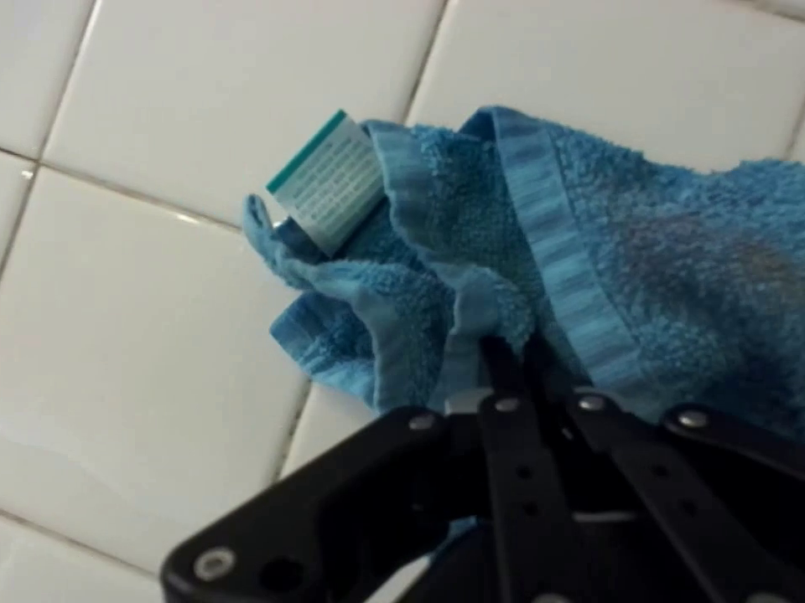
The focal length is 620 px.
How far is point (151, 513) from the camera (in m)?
0.195
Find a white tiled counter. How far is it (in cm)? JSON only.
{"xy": [135, 351], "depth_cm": 19.8}
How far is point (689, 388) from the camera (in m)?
0.141
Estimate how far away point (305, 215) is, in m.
0.172
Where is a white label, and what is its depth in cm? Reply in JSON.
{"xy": [333, 185], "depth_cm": 17.2}
